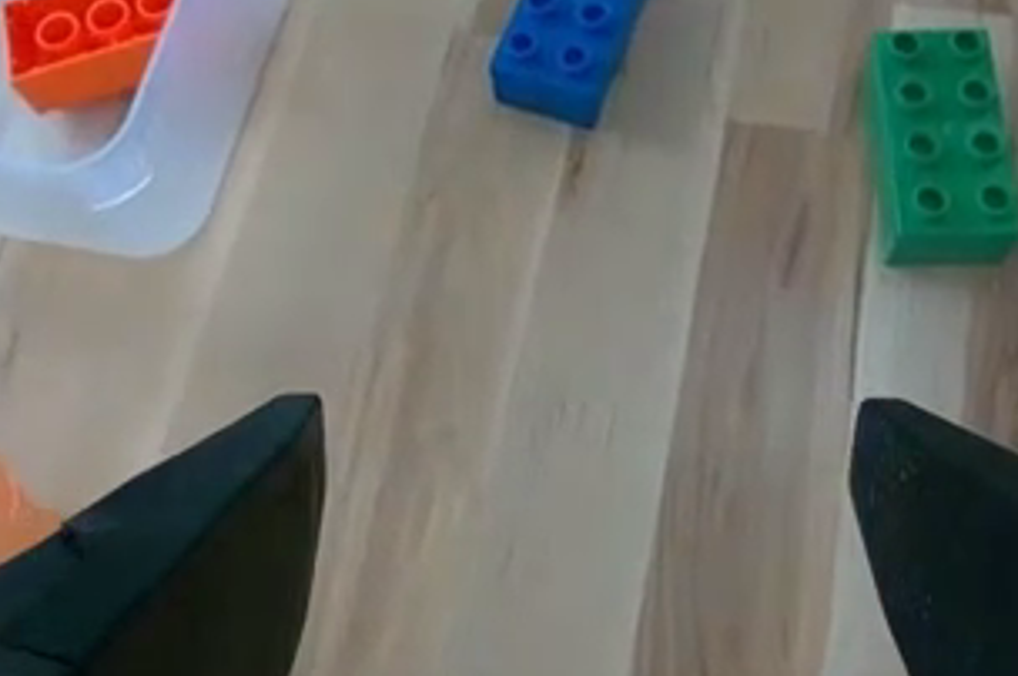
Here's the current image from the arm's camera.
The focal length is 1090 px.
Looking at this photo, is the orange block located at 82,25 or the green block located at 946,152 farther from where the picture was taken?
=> the orange block
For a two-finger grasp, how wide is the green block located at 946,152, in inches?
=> 1.3 inches
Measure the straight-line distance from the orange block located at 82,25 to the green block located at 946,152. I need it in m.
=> 0.252 metres
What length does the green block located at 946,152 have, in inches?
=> 2.5 inches
